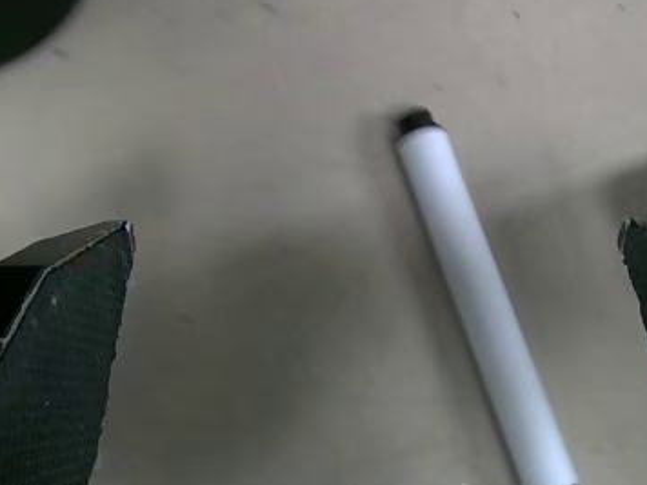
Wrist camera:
distance from camera to pixel (240, 326): 13.1 cm
3D dist pixel (240, 326) to pixel (364, 257): 2.7 cm
distance camera to pixel (229, 338): 13.0 cm
pixel (80, 295) range from camera: 8.4 cm
pixel (404, 331) range from camera: 13.4 cm
pixel (364, 257) camera range: 13.8 cm
range to pixel (251, 475): 12.3 cm
pixel (404, 331) → pixel (251, 475) length: 3.7 cm
